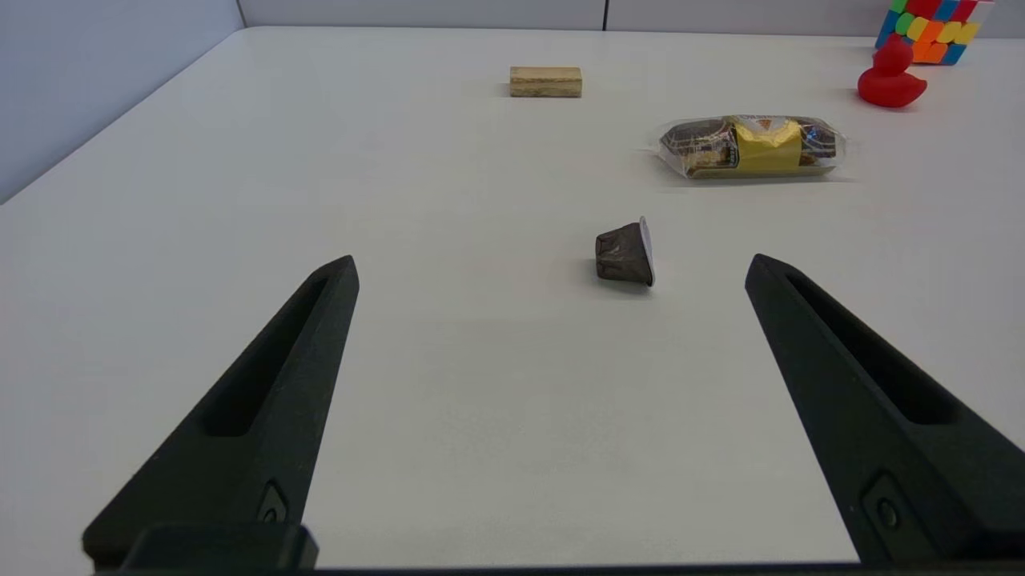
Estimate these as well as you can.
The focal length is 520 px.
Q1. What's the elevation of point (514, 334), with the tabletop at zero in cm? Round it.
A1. 0cm

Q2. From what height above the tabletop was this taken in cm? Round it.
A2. 18cm

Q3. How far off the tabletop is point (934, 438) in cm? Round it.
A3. 11cm

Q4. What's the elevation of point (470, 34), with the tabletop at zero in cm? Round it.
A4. 0cm

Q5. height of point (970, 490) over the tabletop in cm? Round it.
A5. 12cm

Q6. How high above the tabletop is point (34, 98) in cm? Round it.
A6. 4cm

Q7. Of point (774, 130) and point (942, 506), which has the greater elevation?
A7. point (942, 506)

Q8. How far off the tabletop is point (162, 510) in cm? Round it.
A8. 11cm

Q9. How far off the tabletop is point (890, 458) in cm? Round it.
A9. 11cm

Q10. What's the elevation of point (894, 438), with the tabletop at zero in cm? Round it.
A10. 11cm

